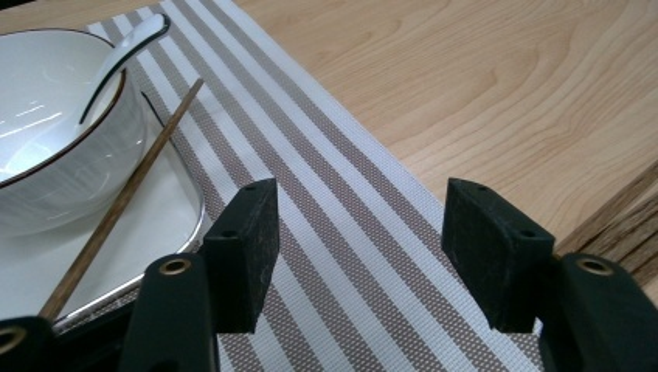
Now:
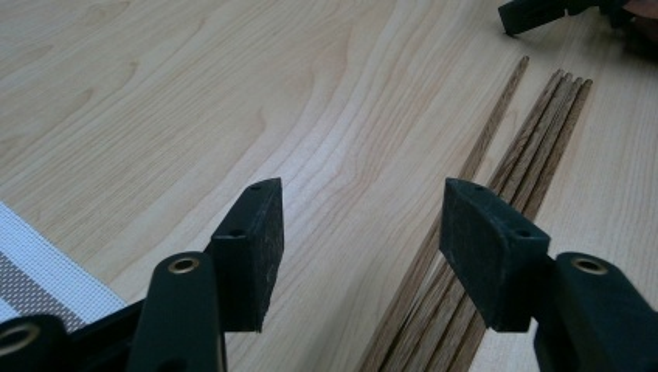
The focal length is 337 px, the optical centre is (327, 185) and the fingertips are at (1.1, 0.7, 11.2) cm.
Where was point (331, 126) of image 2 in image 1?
[551, 92]
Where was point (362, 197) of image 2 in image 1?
[572, 146]
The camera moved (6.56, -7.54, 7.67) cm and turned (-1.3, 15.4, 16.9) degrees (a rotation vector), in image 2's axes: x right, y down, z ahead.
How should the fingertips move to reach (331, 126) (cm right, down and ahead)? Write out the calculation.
Same point in image 1: (551, 92)
Lens distortion: small
With the camera's turn undone = (551, 92) rotated by (1.3, -15.4, -16.9) degrees = (408, 53)
Shift in x = 408 - 331 = 77 px
Pixels from centre = 408 - 327 = 81 px
Depth = (focal length * move right - pixels from centre * move ahead) / shift = (337 * 6.56 - 81 * 7.67) / 77 = (2210.72 - 621.27) / 77 = 1589.45 / 77 = 20.6 cm
Right of the camera = (x - centre x) * depth / focal length = (331 - 327) * 20.6 / 337 = 0.2 cm
Down from the camera = (y - centre y) * depth / focal length = (126 - 185) * 20.6 / 337 = -3.6 cm
Offset = (right, down, depth) - fingertips = (0.2, -3.6, 20.6) - (1.1, 0.7, 11.2) = (-0.9, -4.3, 9.4) cm
If I closed now, would that point be between the fingertips? no
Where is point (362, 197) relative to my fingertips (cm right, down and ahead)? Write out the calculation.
Same point in image 1: (572, 146)
Lens distortion: small
With the camera's turn undone = (572, 146) rotated by (1.3, -15.4, -16.9) degrees = (437, 95)
Shift in y = 95 - 197 = -102 px
Pixels from centre = 95 - 185 = -90 px
Depth = (focal length * move down - pixels from centre * move ahead) / shift = (337 * (-7.54) - (-90) * 7.67) / (-102) = (-2540.98 - (-690.3)) / (-102) = -1850.68 / (-102) = 18.1 cm
Right of the camera = (x - centre x) * depth / focal length = (362 - 327) * 18.1 / 337 = 1.9 cm
Down from the camera = (y - centre y) * depth / focal length = (197 - 185) * 18.1 / 337 = 0.6 cm
Offset = (right, down, depth) - fingertips = (1.9, 0.6, 18.1) - (1.1, 0.7, 11.2) = (0.8, -0.1, 6.9) cm
If I closed now, would that point be between the fingertips? no
